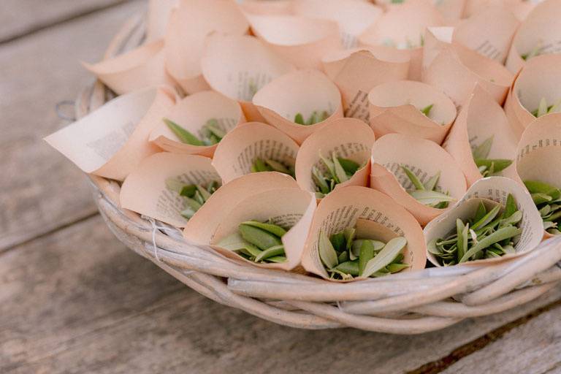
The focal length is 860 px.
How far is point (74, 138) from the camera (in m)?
0.567
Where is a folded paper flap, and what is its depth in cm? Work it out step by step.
Position in the image: (367, 210)
Opposite edges: (312, 223), (417, 223)
Span in pixels = 417 − 312 = 105 px
Physical span ≈ 6.1 cm
Depth = focal length × physical span ÷ span in pixels = 860 × 6.1 ÷ 105 = 50.0 cm
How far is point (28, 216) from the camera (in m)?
0.658
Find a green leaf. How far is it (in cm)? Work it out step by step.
Position in the image: (182, 133)
Opposite edges: (163, 119), (204, 144)
Span in pixels = √((204 − 163)² + (144 − 119)²) = 48 px
Physical span ≈ 3.2 cm
Depth = focal length × physical span ÷ span in pixels = 860 × 3.2 ÷ 48 = 57.3 cm
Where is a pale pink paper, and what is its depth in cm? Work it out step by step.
Position in the image: (115, 134)
Opposite edges: (69, 158), (174, 98)
Span in pixels = √((174 − 69)² + (158 − 98)²) = 121 px
Physical span ≈ 8.0 cm
Depth = focal length × physical span ÷ span in pixels = 860 × 8.0 ÷ 121 = 56.9 cm
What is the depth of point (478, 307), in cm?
46.9
